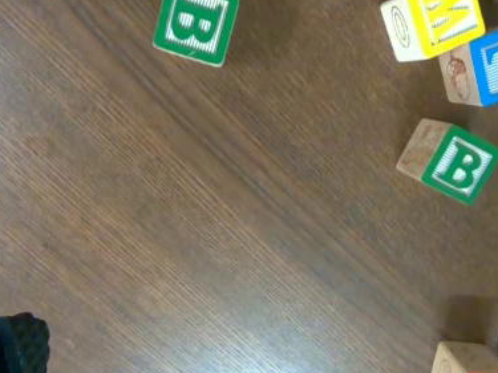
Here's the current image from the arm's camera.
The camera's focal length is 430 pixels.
[request] Where's the block located at (199, 7) relative to the claw, left or right? Reply in plain English.
[reply] Compared with the jaws, the block located at (199, 7) is off to the left.
[request] what's the forward distance to the block located at (199, 7) from the fingertips along the gripper's pointing direction
(in centimeters) Reply in plain English.
[reply] The fingertips would come level with the block located at (199, 7) after a forward move of 12.1 centimetres.
[request] For the block located at (199, 7), give the up-or-down offset from the gripper's boresight in the wrist image. (in centimeters) Reply in plain English.
[reply] The up/down move of the end effector in its own frame that lines it up with the block located at (199, 7) is 5.9 centimetres up.
